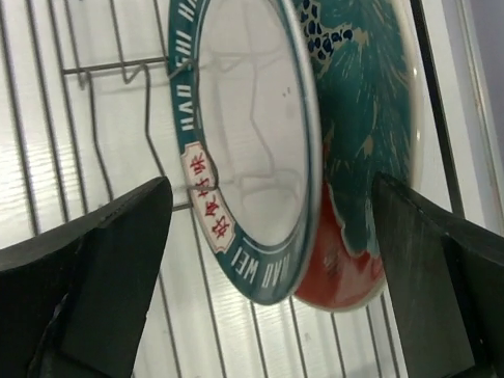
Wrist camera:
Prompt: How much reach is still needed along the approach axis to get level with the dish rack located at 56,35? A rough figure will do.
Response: 6 inches

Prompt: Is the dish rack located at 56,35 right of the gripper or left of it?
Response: Left

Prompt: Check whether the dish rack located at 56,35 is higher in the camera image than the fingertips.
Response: Yes

